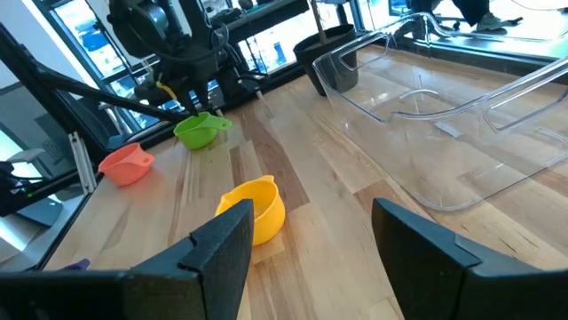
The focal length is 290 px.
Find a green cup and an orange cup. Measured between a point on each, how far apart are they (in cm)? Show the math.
Green cup: pixel (196, 130), depth ~ 54.9 cm
Orange cup: pixel (125, 165), depth ~ 55.0 cm
Difference in the image plane ~ 15.4 cm
Depth difference = 55.0 - 54.9 = 0.1 cm
Distance = sqrt(difference in the image plane**2 + depth difference**2) = sqrt(15.4**2 + 0.1**2) = 15.4 cm
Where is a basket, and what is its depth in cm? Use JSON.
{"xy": [462, 146], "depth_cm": 30.8}
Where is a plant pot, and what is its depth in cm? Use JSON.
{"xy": [311, 49], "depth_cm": 49.7}
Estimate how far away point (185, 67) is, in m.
0.477
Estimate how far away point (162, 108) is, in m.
0.710
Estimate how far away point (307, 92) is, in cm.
61.9
